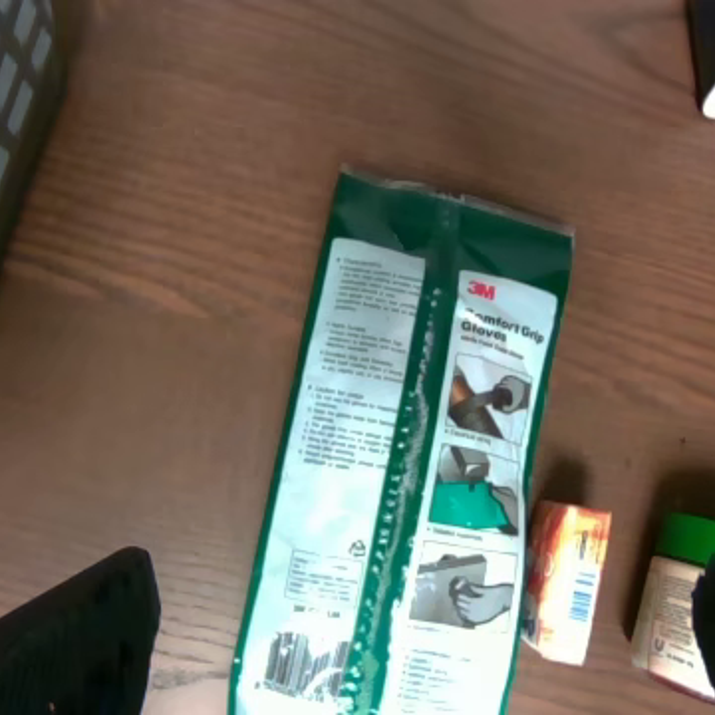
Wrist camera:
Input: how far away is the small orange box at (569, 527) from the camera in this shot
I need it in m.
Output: 0.323 meters.
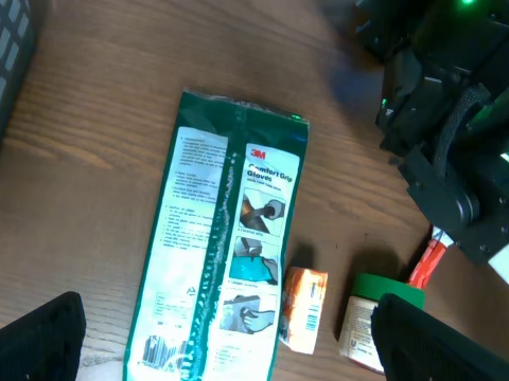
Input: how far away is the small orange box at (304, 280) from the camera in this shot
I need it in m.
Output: 0.323 meters.
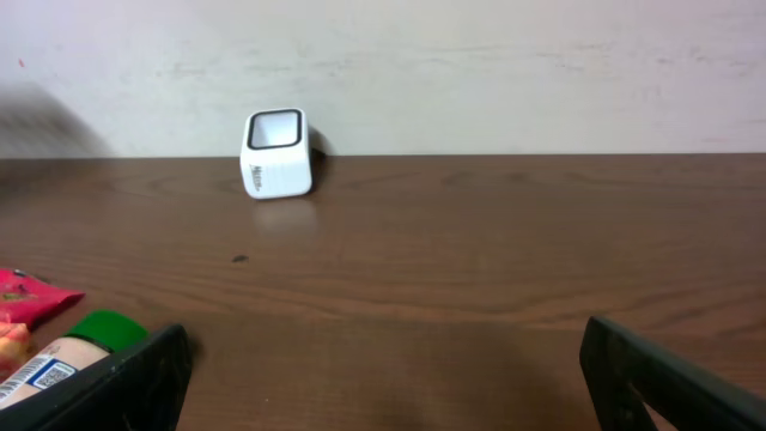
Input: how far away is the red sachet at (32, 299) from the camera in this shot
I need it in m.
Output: 0.347 meters.
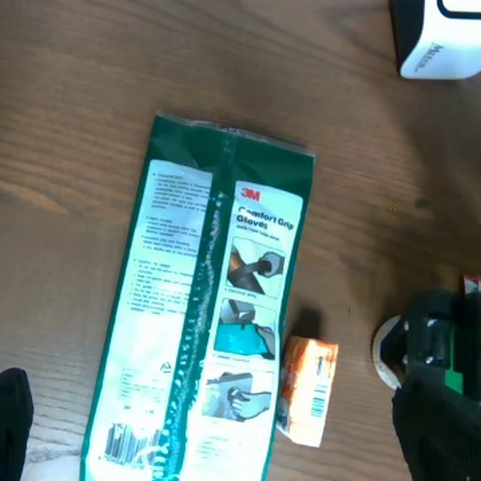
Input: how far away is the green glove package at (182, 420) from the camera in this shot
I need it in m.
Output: 0.311 meters.
